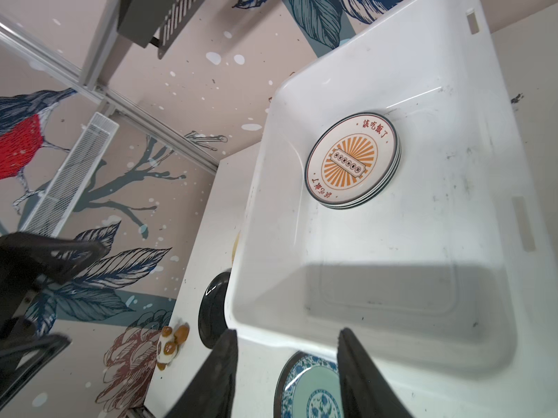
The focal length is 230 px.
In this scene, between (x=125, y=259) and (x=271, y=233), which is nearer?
(x=271, y=233)

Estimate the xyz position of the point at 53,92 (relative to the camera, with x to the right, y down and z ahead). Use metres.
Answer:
(-0.579, -0.282, 0.621)

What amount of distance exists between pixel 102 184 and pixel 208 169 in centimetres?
33.6

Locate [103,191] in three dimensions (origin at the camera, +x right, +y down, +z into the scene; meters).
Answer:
(-0.491, -0.046, 0.676)

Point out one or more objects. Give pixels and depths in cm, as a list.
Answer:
- teal plate (312, 391): 34.6 cm
- orange sunburst plate (352, 161): 42.5 cm

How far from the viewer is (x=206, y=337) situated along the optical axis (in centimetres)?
52.7

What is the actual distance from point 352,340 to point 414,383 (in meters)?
0.123

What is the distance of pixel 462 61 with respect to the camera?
0.222 m

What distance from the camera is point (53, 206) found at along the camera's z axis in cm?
56.7

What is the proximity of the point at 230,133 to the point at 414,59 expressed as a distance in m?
0.545

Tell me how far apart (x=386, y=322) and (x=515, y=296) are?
193 mm

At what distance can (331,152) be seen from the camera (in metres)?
0.470

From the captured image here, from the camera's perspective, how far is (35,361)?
0.613ft

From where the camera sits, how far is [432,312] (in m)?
0.283

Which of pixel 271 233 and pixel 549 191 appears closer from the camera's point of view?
pixel 549 191

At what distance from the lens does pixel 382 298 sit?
32.7 centimetres

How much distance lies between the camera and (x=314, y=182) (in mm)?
462

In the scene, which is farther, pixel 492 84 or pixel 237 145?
pixel 237 145
